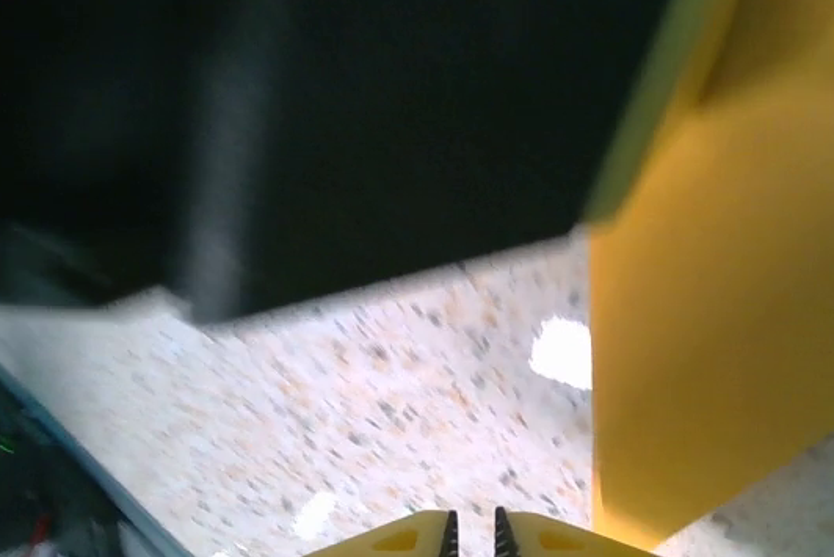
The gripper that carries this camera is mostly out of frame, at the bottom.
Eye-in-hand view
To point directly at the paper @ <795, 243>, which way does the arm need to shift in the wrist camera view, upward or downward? Up.
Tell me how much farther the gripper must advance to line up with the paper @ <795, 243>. 0.9 cm.
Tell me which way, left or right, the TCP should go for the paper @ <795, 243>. Right.
